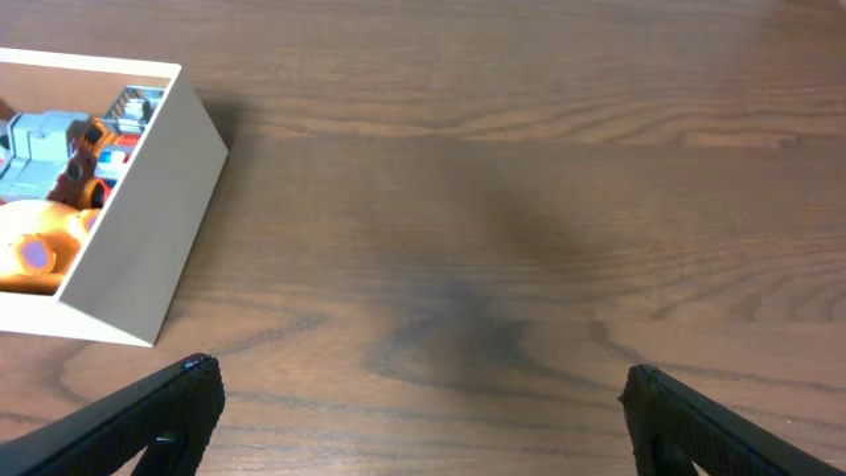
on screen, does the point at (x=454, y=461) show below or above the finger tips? below
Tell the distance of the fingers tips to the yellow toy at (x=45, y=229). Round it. about 31 cm
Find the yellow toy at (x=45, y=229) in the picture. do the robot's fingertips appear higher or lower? lower
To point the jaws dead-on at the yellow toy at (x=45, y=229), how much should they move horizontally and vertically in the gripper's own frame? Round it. 25 cm to the left, 4 cm down
